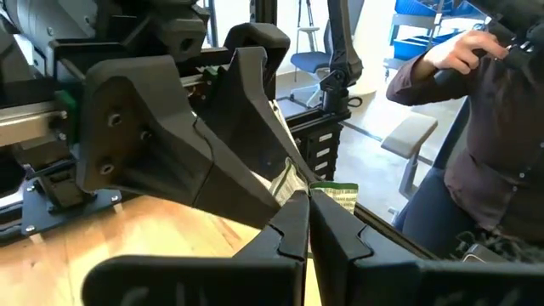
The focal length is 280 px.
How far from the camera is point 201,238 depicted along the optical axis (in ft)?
1.314

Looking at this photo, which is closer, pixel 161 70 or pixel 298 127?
pixel 161 70

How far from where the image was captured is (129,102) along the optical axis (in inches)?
3.94

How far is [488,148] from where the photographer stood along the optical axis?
560 mm

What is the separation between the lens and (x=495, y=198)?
22.72 inches

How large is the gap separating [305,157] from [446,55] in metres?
0.353

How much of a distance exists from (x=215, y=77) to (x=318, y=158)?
575 mm

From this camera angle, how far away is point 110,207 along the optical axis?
449 millimetres

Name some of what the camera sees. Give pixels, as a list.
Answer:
- held sachet (334,195)

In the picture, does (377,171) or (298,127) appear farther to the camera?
(377,171)

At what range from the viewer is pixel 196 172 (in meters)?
0.112

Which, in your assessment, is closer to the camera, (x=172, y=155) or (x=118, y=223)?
(x=172, y=155)

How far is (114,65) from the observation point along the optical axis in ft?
0.300

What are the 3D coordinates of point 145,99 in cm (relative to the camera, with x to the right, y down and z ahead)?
(-4.6, -2.0, 9.8)

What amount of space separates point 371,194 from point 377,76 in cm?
200.6

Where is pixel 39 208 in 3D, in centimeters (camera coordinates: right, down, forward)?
(-35.1, 7.9, 40.6)

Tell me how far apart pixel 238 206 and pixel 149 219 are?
370mm

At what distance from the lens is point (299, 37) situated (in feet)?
9.964
